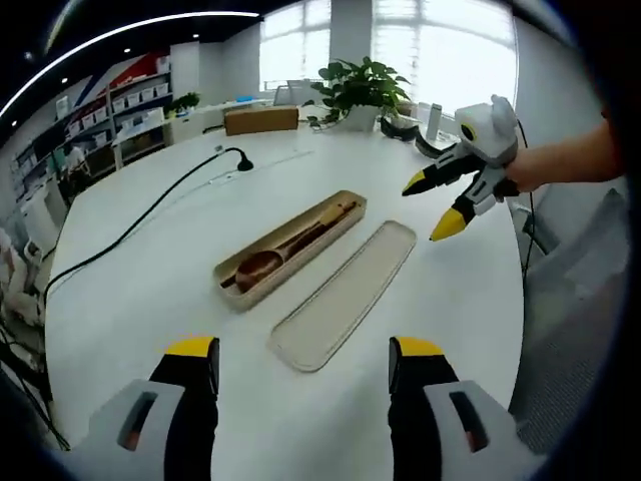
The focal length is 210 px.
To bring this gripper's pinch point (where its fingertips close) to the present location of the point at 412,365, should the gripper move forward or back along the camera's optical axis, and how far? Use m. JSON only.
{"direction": "back", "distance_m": 0.050}

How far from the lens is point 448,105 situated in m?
1.61

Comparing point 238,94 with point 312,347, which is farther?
point 238,94

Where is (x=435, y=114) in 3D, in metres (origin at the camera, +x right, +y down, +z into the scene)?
(0.669, -0.696, 0.856)

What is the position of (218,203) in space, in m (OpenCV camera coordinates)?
(-0.162, -0.067, 0.338)

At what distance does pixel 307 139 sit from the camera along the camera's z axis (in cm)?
65.3

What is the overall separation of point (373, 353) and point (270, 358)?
0.09 m

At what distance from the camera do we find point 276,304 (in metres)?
0.20

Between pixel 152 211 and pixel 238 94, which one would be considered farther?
pixel 238 94

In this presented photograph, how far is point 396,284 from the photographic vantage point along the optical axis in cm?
22.4

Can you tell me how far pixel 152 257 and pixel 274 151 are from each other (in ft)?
1.42

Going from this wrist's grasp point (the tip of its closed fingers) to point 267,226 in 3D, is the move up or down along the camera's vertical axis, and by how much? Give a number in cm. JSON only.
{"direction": "up", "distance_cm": 7.2}

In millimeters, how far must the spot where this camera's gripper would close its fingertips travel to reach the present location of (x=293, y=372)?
65

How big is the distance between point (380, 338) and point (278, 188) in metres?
0.30

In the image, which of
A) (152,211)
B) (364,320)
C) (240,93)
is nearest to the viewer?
(364,320)

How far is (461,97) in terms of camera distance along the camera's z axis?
4.733ft

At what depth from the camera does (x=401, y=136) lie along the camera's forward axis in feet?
2.63

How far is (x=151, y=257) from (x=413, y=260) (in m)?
0.36

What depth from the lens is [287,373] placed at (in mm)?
151

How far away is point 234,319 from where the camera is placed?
0.610 feet

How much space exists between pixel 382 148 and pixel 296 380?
692 millimetres

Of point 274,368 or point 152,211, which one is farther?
point 152,211

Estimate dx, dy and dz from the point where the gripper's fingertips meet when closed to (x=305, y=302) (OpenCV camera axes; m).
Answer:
(-0.004, 0.009, 0.081)

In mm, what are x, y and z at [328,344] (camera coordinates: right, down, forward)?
(14, 90, 172)

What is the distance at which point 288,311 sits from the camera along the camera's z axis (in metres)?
0.20

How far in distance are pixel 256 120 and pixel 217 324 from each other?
801 millimetres

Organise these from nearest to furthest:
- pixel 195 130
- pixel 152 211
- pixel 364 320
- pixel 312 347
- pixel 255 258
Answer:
pixel 312 347 → pixel 364 320 → pixel 255 258 → pixel 152 211 → pixel 195 130
